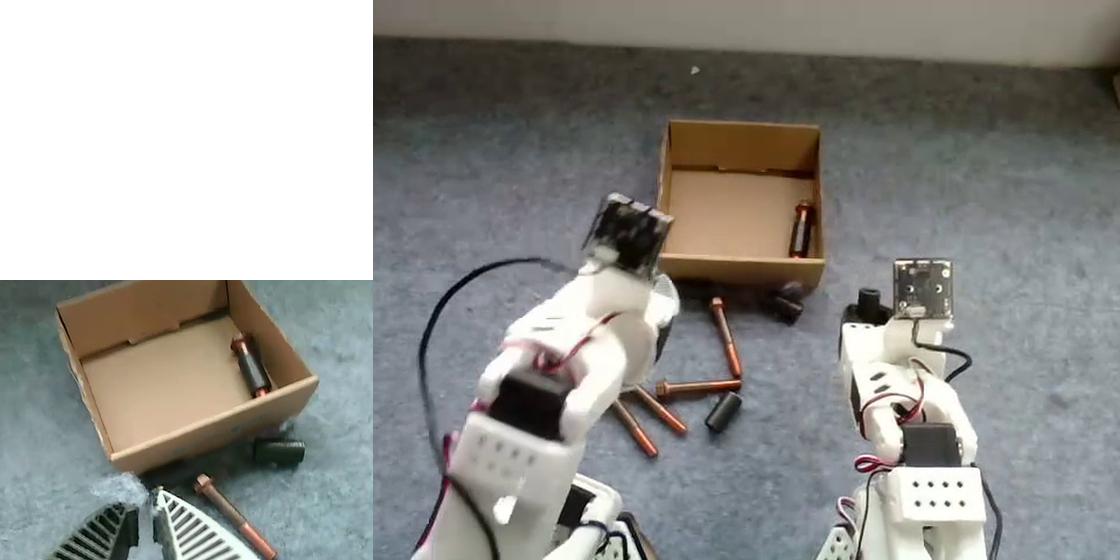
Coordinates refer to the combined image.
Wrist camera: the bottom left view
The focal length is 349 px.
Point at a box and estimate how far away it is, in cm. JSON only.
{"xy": [212, 426], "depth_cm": 23.3}
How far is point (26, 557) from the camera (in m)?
0.26
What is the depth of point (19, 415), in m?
0.31
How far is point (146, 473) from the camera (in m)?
0.26
